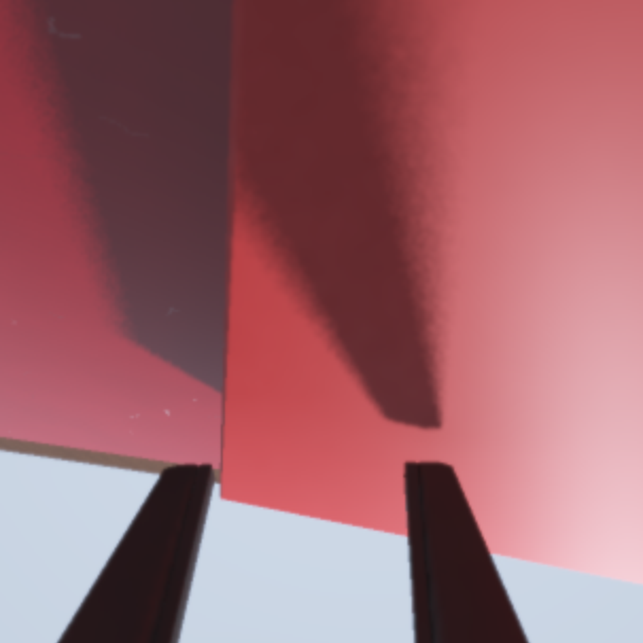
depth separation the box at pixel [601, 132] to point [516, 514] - 105 mm
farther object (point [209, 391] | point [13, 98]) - Point [209, 391]
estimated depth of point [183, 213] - 111 mm
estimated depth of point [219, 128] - 89 mm
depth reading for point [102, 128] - 95 mm
